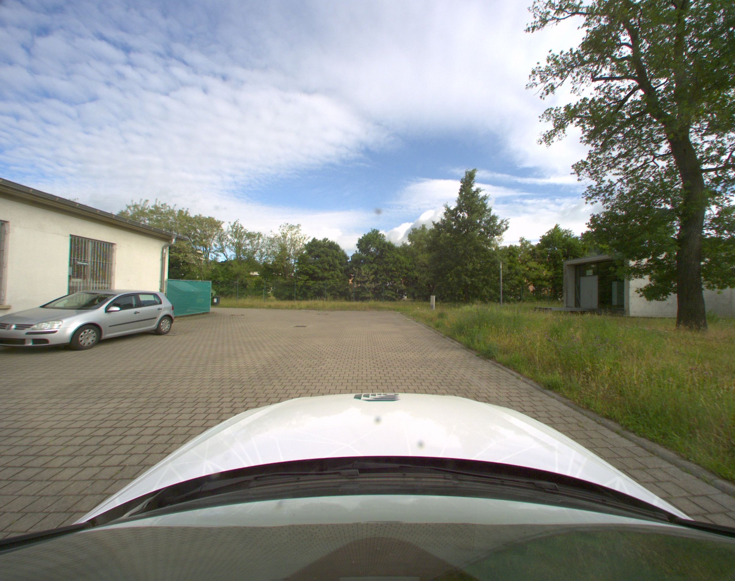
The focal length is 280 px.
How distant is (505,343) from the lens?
21.6ft

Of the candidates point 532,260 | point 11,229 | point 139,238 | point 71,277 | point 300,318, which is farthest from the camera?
point 532,260

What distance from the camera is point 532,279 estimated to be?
40.7 meters

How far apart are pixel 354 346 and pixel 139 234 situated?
1098 centimetres

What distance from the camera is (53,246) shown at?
8531 millimetres

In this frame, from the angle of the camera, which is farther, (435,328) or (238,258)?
(238,258)

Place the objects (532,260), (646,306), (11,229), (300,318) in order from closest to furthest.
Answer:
1. (11,229)
2. (300,318)
3. (646,306)
4. (532,260)

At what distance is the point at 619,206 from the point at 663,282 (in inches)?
135

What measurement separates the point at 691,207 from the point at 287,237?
41534mm

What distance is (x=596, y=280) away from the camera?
2190cm

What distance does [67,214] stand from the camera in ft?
29.4

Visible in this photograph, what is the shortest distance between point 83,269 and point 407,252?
118ft

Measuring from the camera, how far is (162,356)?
250 inches

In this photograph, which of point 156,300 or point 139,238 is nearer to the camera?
point 156,300

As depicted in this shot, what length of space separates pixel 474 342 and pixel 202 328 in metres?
10.5

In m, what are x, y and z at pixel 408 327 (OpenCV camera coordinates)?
(1.56, 1.67, 11.97)

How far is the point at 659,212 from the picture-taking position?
10412 mm

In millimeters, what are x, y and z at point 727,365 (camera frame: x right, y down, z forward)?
(5888, 1253, 4562)

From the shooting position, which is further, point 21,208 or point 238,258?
point 238,258

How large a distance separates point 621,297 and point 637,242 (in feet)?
47.9

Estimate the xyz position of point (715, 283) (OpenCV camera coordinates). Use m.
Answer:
(13.72, -0.22, 11.00)

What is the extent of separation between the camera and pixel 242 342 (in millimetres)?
8309

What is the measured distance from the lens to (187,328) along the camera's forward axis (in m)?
11.1
